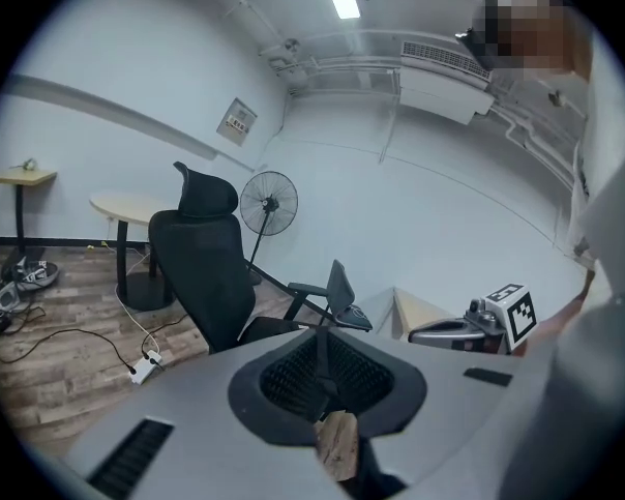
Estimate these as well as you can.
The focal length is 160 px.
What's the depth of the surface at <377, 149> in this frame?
The surface at <377, 149> is at a depth of 1.65 metres.
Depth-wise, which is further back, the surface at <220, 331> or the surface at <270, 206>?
Comparing the surface at <270, 206> and the surface at <220, 331>, the more distant object is the surface at <270, 206>.
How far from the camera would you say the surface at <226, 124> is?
Along the camera's viewing axis, the surface at <226, 124> is 1.59 metres out.
